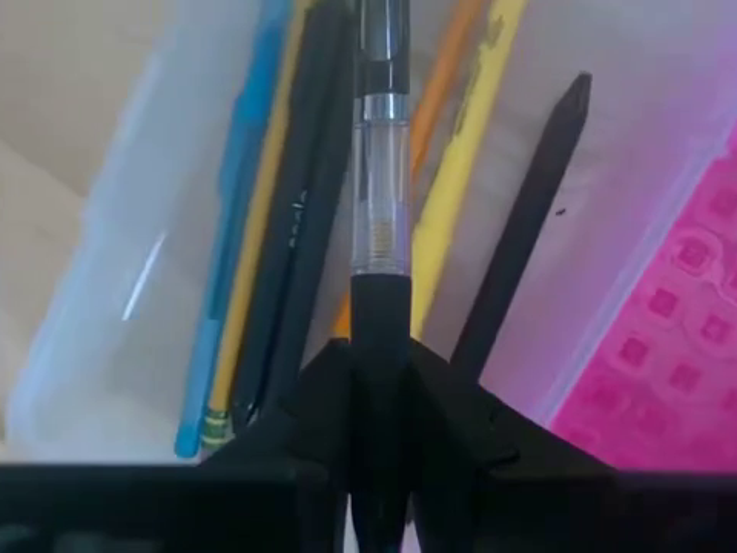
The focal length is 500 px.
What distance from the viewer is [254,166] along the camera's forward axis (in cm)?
15.2

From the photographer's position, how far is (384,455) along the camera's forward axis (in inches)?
3.25

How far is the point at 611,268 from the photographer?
6.30 inches

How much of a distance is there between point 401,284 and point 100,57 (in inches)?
5.40

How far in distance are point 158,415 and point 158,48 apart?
0.406 ft

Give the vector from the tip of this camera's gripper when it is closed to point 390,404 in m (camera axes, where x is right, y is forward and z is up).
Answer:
(0.003, -0.026, -0.003)

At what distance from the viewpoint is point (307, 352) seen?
0.524 ft

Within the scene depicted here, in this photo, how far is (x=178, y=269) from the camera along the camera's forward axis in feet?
0.535

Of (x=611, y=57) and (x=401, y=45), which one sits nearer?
(x=401, y=45)

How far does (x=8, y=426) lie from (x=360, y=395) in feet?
0.530

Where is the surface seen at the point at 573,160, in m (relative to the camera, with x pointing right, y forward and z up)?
(0.062, 0.156, 0.035)

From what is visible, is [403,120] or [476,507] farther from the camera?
[403,120]

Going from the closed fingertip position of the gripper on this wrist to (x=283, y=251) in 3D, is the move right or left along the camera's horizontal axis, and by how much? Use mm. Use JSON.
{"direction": "left", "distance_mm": 27}

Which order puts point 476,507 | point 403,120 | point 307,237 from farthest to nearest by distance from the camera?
point 307,237 → point 403,120 → point 476,507

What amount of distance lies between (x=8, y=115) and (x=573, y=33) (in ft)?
0.602

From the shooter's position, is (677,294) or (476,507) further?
(677,294)

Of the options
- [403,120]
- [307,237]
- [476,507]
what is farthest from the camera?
[307,237]

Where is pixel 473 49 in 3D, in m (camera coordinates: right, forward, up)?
(0.031, 0.151, 0.068)

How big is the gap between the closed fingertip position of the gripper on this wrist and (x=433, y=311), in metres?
0.056

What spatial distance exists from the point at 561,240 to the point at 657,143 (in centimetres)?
3.9

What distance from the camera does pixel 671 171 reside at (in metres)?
0.156

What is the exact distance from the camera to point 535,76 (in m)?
0.153

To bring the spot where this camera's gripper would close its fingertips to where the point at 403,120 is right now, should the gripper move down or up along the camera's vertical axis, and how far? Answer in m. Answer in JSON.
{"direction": "up", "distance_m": 0.047}

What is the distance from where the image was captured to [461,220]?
0.521ft

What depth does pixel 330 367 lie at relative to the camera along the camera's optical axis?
8.3 centimetres

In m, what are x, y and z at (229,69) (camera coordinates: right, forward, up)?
(-0.044, 0.155, 0.066)

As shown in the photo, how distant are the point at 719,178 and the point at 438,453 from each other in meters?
0.135
